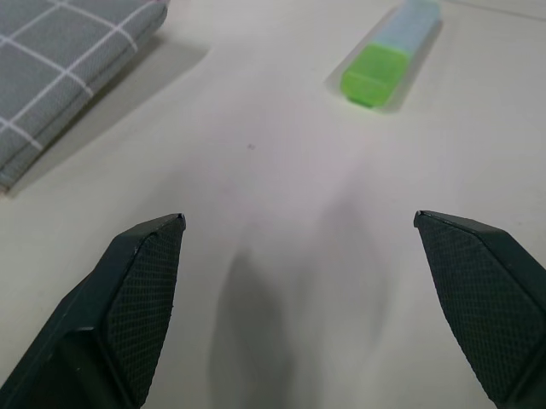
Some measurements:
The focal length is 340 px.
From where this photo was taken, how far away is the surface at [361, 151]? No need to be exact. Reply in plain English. The distance between the lens and the surface at [361, 151] is 0.16 meters.
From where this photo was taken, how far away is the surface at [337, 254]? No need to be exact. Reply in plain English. The distance between the lens and the surface at [337, 254] is 0.13 meters.
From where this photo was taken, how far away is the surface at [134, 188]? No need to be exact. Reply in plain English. The distance between the lens and the surface at [134, 188] is 0.14 meters.
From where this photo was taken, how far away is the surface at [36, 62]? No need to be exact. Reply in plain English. The distance between the lens and the surface at [36, 62] is 0.17 meters.
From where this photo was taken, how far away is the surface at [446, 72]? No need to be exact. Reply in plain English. The distance between the lens and the surface at [446, 72] is 0.20 meters.
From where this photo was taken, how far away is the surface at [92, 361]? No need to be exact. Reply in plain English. The distance between the lens and the surface at [92, 361] is 0.06 meters.
